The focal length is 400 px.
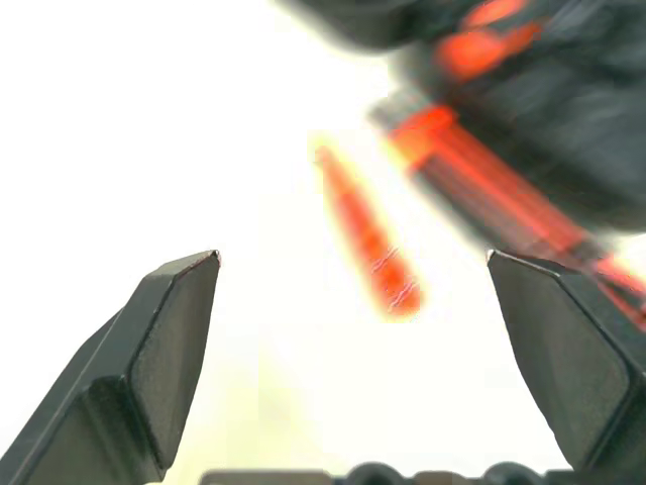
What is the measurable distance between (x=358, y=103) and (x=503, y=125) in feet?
0.210

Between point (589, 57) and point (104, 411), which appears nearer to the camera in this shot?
point (104, 411)

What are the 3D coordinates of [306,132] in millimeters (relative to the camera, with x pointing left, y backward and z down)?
(7, -177, -49)

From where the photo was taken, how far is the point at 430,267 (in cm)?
15.5

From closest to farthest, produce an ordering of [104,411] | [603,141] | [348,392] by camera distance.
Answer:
[104,411] < [348,392] < [603,141]

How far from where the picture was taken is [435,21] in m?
0.186

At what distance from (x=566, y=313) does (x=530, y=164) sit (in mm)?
111

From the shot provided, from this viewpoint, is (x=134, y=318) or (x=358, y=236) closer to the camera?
(x=134, y=318)

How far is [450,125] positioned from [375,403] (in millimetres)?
120

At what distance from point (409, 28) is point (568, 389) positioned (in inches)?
6.98

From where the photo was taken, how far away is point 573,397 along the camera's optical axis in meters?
0.069

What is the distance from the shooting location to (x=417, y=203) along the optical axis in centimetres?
16.6

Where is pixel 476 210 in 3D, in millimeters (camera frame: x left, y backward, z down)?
(-62, -160, -13)

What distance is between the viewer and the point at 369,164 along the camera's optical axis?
17.3 centimetres

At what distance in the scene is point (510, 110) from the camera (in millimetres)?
168

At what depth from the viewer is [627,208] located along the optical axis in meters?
0.158

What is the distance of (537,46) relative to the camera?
18.9 cm

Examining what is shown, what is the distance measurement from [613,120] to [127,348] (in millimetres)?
211

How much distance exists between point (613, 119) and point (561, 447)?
0.543 ft

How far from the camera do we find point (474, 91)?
174 mm

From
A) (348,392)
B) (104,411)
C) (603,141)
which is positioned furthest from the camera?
(603,141)

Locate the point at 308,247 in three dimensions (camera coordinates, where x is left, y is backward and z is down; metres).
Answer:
(0.006, -0.157, 0.001)

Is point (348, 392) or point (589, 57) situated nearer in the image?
point (348, 392)
